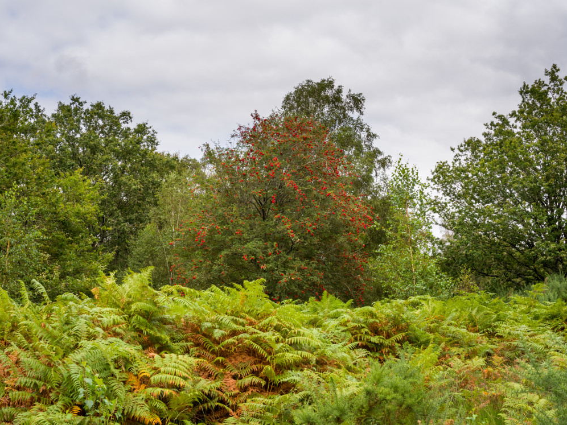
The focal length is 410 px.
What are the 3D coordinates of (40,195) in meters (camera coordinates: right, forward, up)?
(-9.83, 16.15, 0.69)

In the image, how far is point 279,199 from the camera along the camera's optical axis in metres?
12.4

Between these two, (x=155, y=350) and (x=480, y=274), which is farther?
(x=480, y=274)

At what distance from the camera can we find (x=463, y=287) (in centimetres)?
1860

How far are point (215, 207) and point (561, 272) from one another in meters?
11.0

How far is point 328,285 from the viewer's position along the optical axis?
11.9 meters

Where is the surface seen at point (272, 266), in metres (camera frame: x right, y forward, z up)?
(-0.29, 10.60, -1.41)

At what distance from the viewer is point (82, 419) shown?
113 inches

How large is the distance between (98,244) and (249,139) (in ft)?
55.3

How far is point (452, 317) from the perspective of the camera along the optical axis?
6.21m

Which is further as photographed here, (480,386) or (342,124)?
(342,124)

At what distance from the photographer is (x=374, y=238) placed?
20.7 meters

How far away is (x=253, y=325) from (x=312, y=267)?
6856mm

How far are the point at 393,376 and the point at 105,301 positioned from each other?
9.77 feet

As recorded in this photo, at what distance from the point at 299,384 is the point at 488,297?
20.5 feet

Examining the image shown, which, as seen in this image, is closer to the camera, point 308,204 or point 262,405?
point 262,405

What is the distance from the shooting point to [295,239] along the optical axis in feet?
35.6

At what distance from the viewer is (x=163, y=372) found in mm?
3340

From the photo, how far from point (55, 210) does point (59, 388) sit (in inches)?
612

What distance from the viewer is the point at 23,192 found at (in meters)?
15.6

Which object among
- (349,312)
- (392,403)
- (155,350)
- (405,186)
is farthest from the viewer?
(405,186)

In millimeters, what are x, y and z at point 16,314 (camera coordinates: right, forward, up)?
(-2542, 3797, -974)

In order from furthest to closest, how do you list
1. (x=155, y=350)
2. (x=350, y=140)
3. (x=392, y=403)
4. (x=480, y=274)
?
(x=350, y=140), (x=480, y=274), (x=155, y=350), (x=392, y=403)
